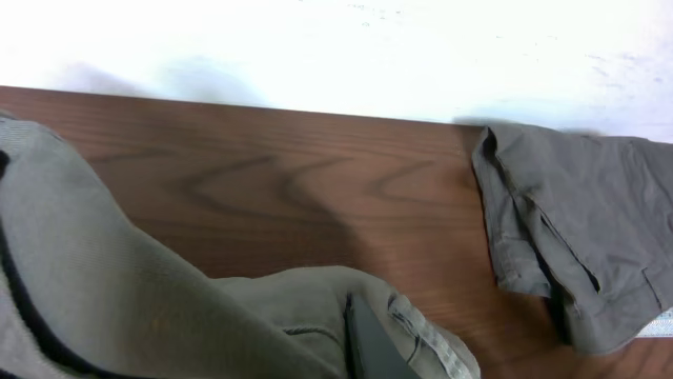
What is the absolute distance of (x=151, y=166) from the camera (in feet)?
1.055

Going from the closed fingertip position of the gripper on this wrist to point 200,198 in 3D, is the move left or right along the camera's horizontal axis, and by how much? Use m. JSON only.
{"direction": "left", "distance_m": 0.131}

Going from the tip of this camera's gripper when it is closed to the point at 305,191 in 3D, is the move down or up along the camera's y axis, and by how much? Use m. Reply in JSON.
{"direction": "up", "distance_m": 0.033}

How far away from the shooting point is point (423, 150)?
0.449 meters

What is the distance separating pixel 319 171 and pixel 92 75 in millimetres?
235

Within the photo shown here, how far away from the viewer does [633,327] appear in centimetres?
35.7

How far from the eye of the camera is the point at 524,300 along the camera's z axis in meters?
0.392

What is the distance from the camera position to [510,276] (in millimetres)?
372

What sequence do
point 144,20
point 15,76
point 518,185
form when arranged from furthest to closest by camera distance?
point 518,185 → point 15,76 → point 144,20

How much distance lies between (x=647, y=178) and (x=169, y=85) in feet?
2.010

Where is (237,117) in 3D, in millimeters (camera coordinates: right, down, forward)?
(-113, -80, 378)

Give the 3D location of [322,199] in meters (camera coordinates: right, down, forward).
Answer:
(-0.018, 0.010, 0.366)

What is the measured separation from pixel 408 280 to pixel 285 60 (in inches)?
10.07

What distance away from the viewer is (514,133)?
1.375ft

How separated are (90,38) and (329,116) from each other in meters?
0.244

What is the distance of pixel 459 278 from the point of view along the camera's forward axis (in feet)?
1.238

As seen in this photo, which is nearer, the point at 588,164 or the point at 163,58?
the point at 163,58

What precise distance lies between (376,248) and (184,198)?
0.645ft

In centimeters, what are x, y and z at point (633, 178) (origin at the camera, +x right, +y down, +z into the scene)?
(39.8, -1.6, 45.7)

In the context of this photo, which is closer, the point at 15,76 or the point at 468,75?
the point at 15,76

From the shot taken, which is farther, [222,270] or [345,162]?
[345,162]

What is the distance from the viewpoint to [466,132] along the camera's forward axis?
1.624ft

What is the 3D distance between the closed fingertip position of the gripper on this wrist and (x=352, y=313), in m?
0.018

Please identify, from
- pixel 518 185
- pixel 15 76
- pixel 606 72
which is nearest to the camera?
pixel 15 76

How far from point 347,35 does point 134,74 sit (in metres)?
0.207

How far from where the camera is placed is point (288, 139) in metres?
0.387

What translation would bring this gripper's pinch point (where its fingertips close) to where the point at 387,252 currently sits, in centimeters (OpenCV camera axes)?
(5.2, 3.2, 26.8)
